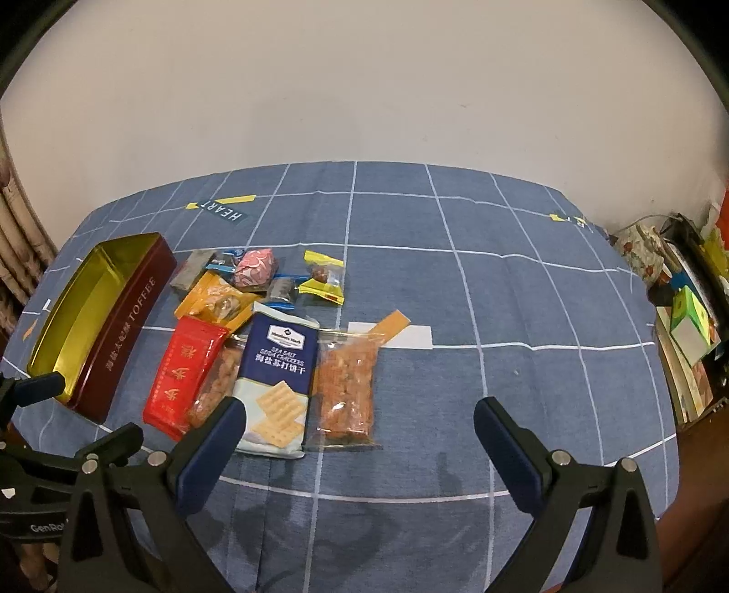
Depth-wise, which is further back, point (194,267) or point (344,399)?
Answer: point (194,267)
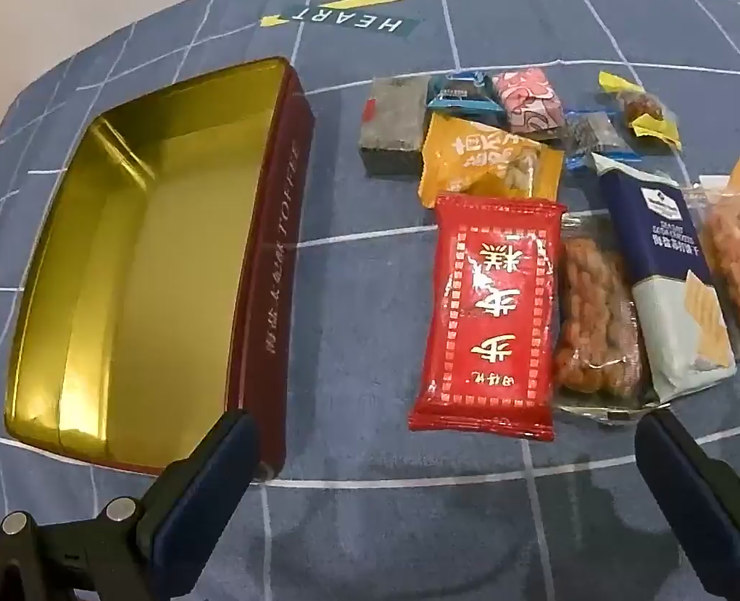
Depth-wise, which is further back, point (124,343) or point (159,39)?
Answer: point (159,39)
